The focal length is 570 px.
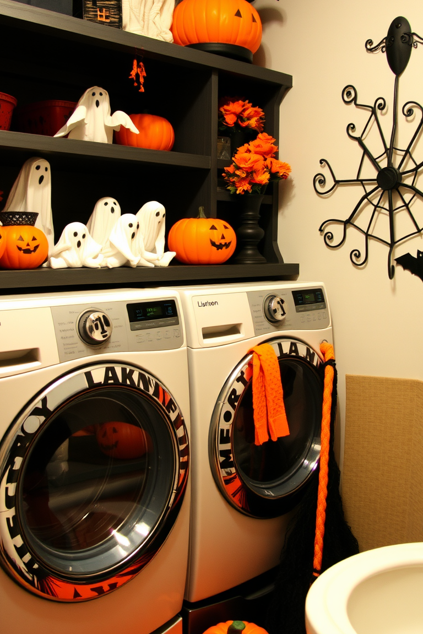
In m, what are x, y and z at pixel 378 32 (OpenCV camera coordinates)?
(0.53, -0.90, 1.85)

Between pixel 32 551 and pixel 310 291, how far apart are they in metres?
1.17

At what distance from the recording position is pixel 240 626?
5.03ft

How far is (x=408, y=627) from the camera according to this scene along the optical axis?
3.78 ft

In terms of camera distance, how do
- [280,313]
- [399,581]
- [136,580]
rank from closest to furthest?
[399,581], [136,580], [280,313]

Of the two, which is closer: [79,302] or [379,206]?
[79,302]

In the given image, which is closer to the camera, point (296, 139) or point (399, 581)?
point (399, 581)

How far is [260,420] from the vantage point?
5.36 ft

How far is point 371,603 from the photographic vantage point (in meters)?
1.12

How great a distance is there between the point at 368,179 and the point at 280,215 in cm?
41

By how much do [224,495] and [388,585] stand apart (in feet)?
1.84

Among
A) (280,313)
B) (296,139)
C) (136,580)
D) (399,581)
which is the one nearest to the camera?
(399,581)

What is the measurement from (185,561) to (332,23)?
5.84ft

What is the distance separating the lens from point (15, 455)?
1153mm

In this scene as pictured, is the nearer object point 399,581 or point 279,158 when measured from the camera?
point 399,581

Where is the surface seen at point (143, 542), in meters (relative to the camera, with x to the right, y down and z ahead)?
(-0.17, 0.56, 1.40)

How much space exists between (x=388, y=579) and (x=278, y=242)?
1.36 meters

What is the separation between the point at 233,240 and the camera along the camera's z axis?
6.27 feet

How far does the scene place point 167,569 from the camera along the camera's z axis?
1.48 m

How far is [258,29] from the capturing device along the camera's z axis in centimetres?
200

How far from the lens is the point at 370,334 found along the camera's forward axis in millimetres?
1930

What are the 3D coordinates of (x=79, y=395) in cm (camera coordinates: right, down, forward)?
(-29, 17, 126)

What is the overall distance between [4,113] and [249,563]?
58.0 inches
